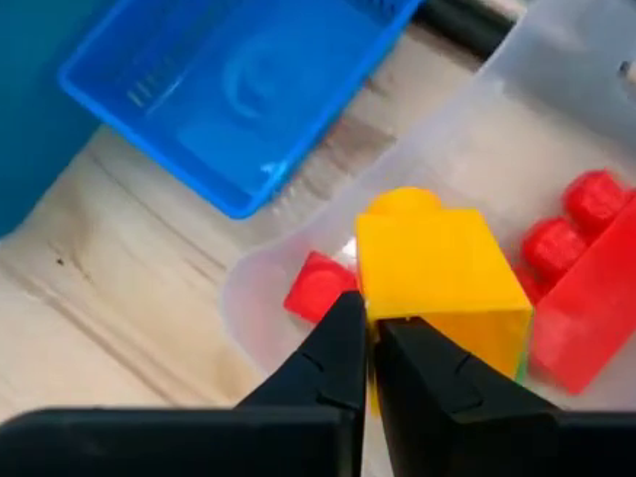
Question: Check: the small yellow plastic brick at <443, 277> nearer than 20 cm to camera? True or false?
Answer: True.

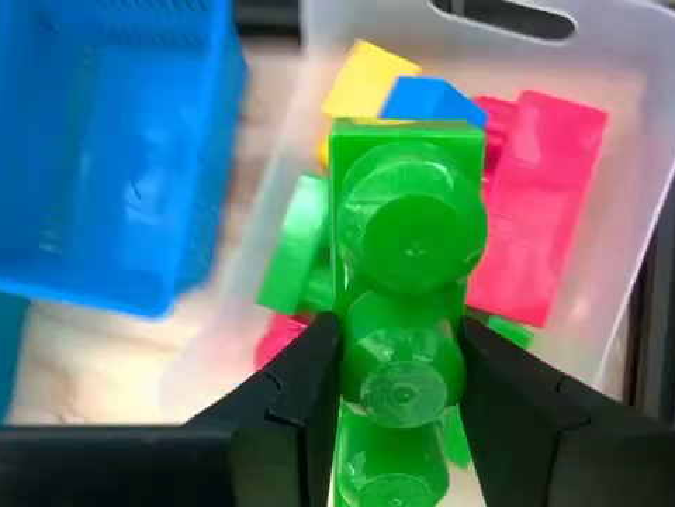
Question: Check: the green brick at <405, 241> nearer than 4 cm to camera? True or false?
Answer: False.

